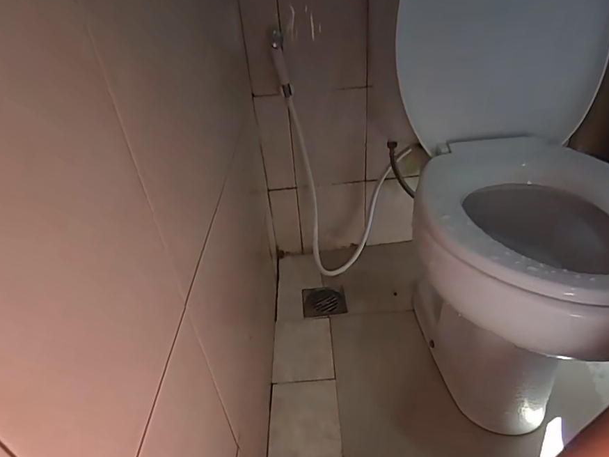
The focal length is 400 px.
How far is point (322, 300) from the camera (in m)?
1.099
